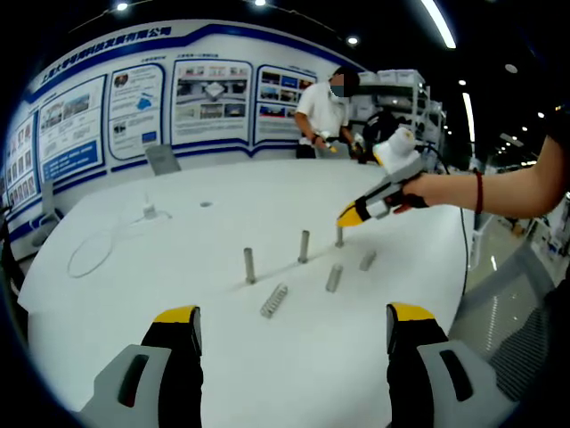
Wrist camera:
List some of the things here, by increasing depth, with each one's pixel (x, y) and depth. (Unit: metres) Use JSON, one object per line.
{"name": "metal spring", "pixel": [274, 300], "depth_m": 0.232}
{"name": "metal cylinder post", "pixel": [250, 278], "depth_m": 0.260}
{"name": "metal cylinder post", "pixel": [332, 283], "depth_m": 0.262}
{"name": "metal cylinder post", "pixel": [303, 259], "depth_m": 0.313}
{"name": "metal cylinder post", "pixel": [339, 243], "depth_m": 0.362}
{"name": "gray chair", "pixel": [161, 158], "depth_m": 1.208}
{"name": "white storage box", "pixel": [388, 77], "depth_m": 1.712}
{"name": "white storage box", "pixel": [367, 78], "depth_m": 1.944}
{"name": "white storage box", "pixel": [363, 107], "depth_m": 2.315}
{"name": "white storage box", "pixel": [431, 133], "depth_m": 2.405}

